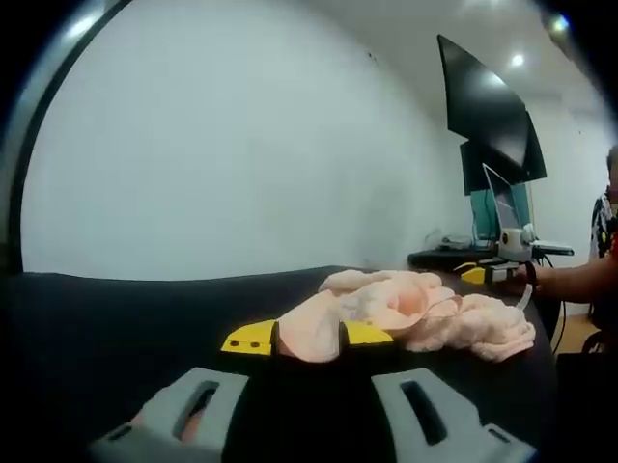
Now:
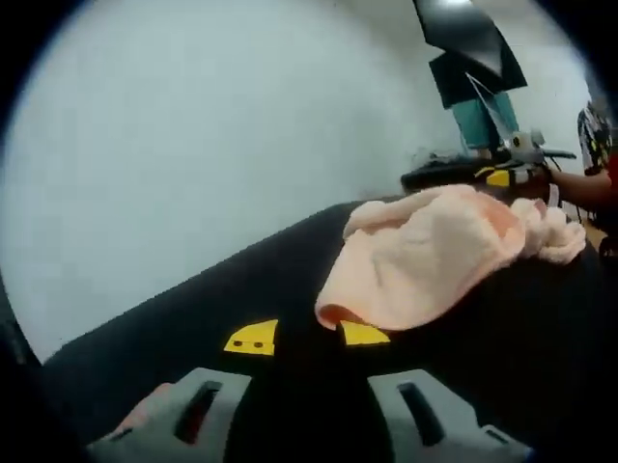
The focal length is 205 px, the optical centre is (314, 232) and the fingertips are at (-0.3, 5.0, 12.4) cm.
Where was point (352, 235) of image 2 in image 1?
[321, 293]
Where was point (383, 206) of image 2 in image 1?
[353, 276]
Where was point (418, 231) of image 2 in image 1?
[357, 298]
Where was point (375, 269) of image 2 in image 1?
[320, 321]
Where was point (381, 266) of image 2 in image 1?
[325, 318]
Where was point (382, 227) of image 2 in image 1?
[344, 292]
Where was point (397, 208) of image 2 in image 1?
[357, 280]
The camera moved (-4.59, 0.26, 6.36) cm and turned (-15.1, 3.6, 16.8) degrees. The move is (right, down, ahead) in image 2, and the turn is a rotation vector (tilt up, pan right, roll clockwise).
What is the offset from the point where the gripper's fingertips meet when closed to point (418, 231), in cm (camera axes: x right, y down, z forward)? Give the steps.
In image 1: (357, 298)
Lens distortion: too large to triangulate
Estimated depth ≈ 15.5 cm
Right of the camera ≈ 8.7 cm
Down from the camera ≈ -0.2 cm
From the fingertips = (right, down, depth) - fingertips = (8.7, -0.2, 15.5) - (-0.3, 5.0, 12.4) = (9.0, -5.2, 3.1) cm
If I closed now, would that point be between the fingertips? no
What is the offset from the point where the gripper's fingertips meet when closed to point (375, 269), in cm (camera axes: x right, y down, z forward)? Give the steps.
In image 1: (320, 321)
Lens distortion: small
With the camera's turn undone = (320, 321) rotated by (15.1, -3.6, -16.8) degrees = (323, 259)
Parallax in x = 323 - 375 = -52 px
Pixels from centre = 323 - 314 = 9 px
Depth = (focal length · move right - pixels from centre · move ahead) / parallax = (205 · (-4.59) - 9 · 6.36) / (-52) = (-940.95 - 57.24) / (-52) = -998.19 / (-52) = 19.2 cm
Right of the camera ≈ 6.0 cm
Down from the camera ≈ 3.6 cm
From the fingertips = (right, down, depth) - fingertips = (6.0, 3.6, 19.2) - (-0.3, 5.0, 12.4) = (6.3, -1.4, 6.8) cm
If I closed now, would that point be between the fingertips? no
